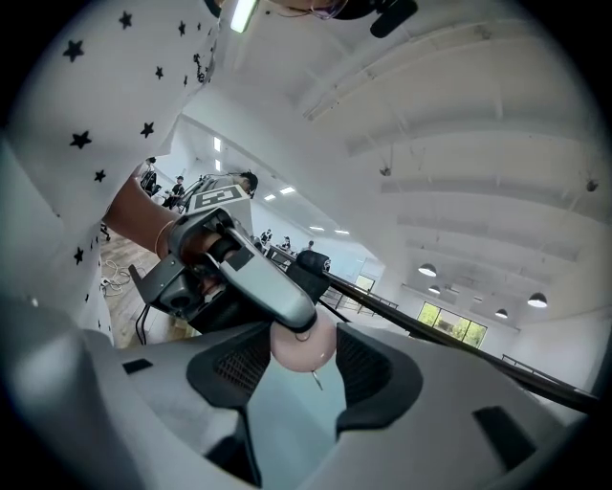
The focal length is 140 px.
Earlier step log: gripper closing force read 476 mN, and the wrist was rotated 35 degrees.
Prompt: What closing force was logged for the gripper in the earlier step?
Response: The logged closing force was 476 mN.

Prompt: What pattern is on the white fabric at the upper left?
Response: Scattered black stars

Prompt: Estimate depth: the round pink tape measure at 302,344. A rough figure will do.
Response: 0.1 metres from the camera.

Prompt: Of the spot at 271,217 and the spot at 425,171, which is a longer way from the camera?
Response: The spot at 271,217 is farther.

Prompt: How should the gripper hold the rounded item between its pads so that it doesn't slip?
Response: Centre it between the two textured pads and close them gently and evenly.

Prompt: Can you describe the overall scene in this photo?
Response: A wide, fisheye view shows a gripper with black textured pads around a round pink object, while a person wearing a hand-mounted device reaches in from the left. Behind them is a large white room with a beamed ceiling, hanging lamps and windows showing greenery. A few other people are visible in the background.

